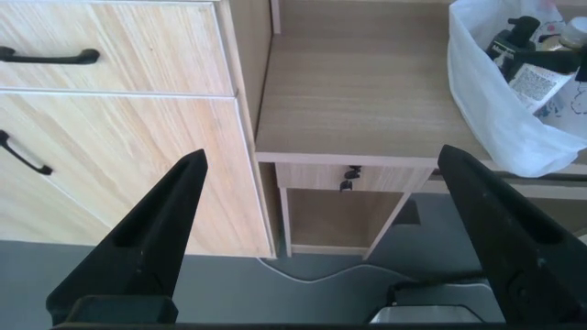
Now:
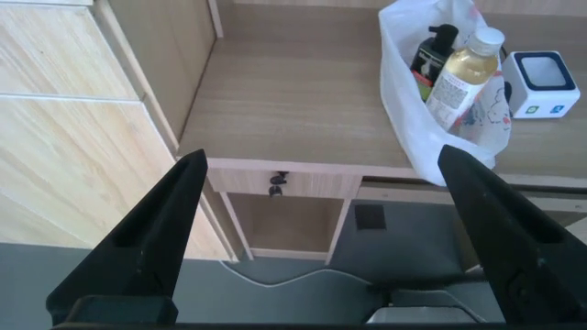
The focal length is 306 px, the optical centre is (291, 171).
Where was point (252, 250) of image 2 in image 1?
[293, 247]
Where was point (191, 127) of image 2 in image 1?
[265, 123]
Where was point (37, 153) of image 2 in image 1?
[111, 151]
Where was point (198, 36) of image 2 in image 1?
[264, 32]
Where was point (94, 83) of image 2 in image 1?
[193, 80]
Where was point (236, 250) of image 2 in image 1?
[276, 247]
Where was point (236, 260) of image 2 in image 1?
[274, 257]
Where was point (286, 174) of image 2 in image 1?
[360, 168]
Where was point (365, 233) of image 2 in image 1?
[400, 228]
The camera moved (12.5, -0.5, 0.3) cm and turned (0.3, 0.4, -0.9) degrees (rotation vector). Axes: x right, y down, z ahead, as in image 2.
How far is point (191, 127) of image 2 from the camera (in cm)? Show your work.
Same point in image 1: (265, 123)
Lens distortion: small
With the camera's turn undone = (265, 123) rotated by (-0.3, -0.4, 0.9) degrees = (264, 124)
Parallax in x = 264 − 191 = 73 px
Pixels from centre = 264 − 291 = -27 px
Depth = (focal length × move right − pixels from centre × move ahead) / parallax = (306 × 12.5 − (-27) × 0.3) / 73 = (3825 − (-8.1)) / 73 = 3833.1 / 73 = 52.5 cm
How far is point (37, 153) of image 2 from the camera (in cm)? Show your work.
Same point in image 1: (111, 151)
Lens distortion: small
With the camera's turn undone = (111, 151) rotated by (-0.3, -0.4, 0.9) degrees = (109, 150)
Parallax in x = 109 − 37 = 72 px
Pixels from centre = 109 − 291 = -182 px
Depth = (focal length × move right − pixels from centre × move ahead) / parallax = (306 × 12.5 − (-182) × 0.3) / 72 = (3825 − (-54.6)) / 72 = 3879.6 / 72 = 53.9 cm
